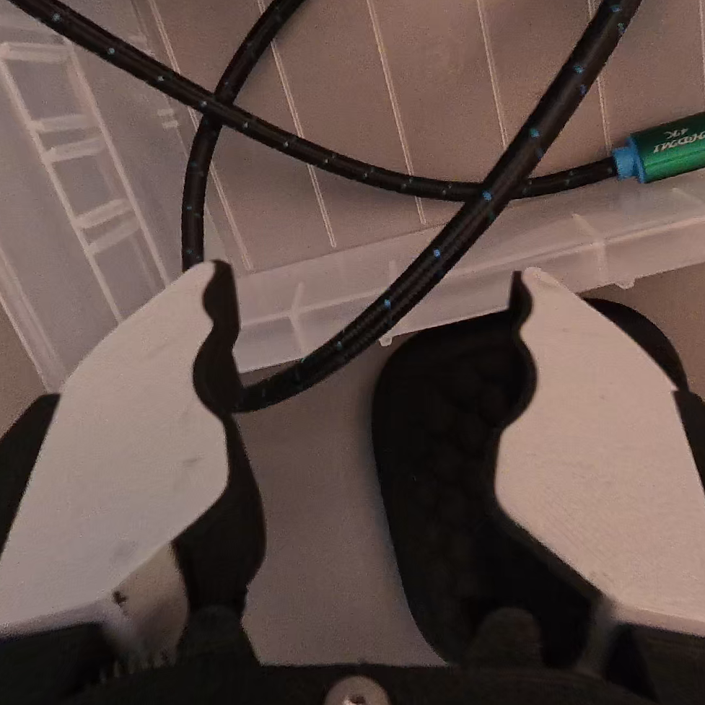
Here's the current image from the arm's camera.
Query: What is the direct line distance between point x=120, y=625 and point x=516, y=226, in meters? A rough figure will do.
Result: 0.16 meters
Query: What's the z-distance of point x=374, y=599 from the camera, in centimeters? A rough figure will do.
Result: 29 centimeters
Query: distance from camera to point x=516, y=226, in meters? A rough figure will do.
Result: 0.19 meters
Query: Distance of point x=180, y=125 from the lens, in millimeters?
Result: 203 millimeters
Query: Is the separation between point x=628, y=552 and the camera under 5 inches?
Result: yes
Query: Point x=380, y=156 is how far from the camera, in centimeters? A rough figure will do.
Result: 20 centimeters
